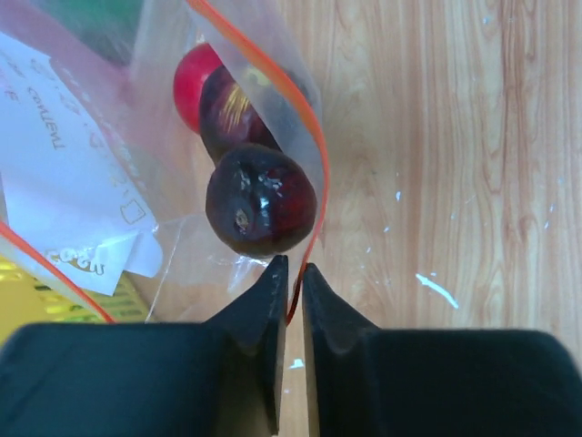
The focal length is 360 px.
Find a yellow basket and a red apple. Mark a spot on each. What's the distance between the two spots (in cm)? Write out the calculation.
Yellow basket: at (27, 300), depth ≈ 31.2 cm
Red apple: at (261, 200), depth ≈ 13.9 cm
Offset in the image plane ≈ 23.9 cm
Depth offset = 31.2 − 13.9 = 17.3 cm
Total distance = √(offset in the image plane² + depth offset²) = √(23.9² + 17.3²) = 29.5 cm
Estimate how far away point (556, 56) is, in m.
0.212
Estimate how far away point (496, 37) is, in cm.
22.8
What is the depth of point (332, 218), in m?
0.290
